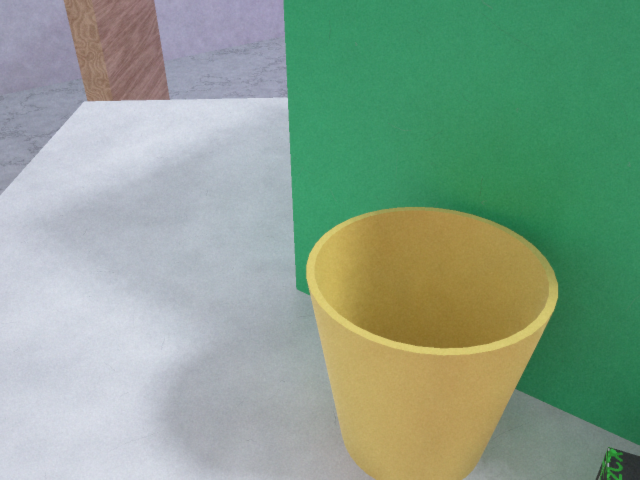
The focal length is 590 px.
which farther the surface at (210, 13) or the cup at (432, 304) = surface at (210, 13)
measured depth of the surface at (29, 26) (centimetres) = 331.2
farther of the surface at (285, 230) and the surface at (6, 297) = surface at (285, 230)
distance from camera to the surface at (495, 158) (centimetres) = 23.8
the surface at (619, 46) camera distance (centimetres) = 19.4
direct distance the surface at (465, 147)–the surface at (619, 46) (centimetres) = 6.8
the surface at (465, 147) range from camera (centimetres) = 24.4
